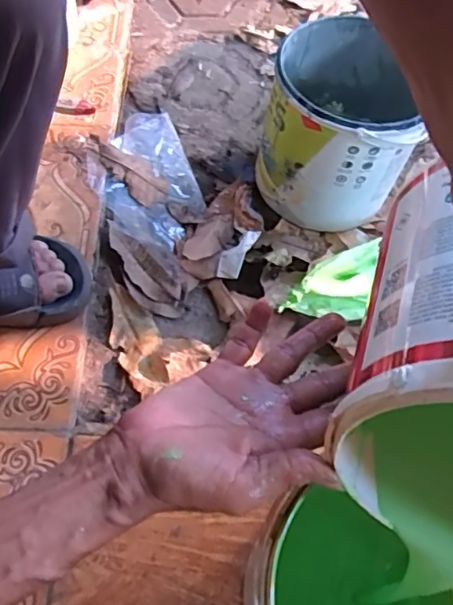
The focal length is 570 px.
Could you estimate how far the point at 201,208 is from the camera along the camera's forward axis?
0.715 m

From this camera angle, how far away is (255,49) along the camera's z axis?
2.824 ft

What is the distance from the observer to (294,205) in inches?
27.13

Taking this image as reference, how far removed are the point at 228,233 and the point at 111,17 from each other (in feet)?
1.394

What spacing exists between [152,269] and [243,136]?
0.251 meters

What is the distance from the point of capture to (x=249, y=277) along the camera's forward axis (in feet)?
2.155

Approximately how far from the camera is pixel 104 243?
2.217ft

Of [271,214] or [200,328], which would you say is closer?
[200,328]

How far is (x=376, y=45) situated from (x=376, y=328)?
0.484m

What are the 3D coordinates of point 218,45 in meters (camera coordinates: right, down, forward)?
(-0.012, -0.408, 0.865)

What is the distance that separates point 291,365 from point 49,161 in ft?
1.597

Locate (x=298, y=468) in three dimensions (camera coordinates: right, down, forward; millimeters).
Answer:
(39, 89, 319)

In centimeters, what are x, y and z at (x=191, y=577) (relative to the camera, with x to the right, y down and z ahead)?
(-3.2, 24.1, 52.4)

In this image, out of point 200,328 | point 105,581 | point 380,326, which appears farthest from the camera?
point 200,328

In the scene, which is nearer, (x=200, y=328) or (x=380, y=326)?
(x=380, y=326)

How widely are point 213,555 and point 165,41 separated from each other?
725 mm

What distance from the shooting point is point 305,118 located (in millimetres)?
572

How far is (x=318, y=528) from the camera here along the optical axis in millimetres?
547

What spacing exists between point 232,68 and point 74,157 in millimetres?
301

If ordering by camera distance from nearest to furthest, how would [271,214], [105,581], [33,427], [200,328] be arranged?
1. [105,581]
2. [33,427]
3. [200,328]
4. [271,214]

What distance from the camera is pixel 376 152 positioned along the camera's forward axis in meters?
0.587

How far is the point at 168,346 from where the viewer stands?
630 mm

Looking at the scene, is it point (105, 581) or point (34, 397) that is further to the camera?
point (34, 397)
